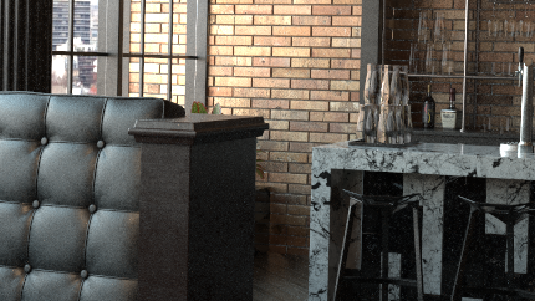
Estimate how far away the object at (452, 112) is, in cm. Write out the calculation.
Edges: (451, 88), (451, 130)
True span ~ 28.2 cm
Span in pixels = 130 - 88 = 42 px
Focal length ~ 1100 px
Distance = focal length * true span / span in pixels = 1100 * 28.2 / 42 = 738.6 cm
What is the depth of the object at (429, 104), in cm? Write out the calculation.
Edges: (429, 84), (428, 129)
True span ~ 30.6 cm
Span in pixels = sqrt((429 - 428)**2 + (129 - 84)**2) = 45 px
Distance = focal length * true span / span in pixels = 1100 * 30.6 / 45 = 748.0 cm
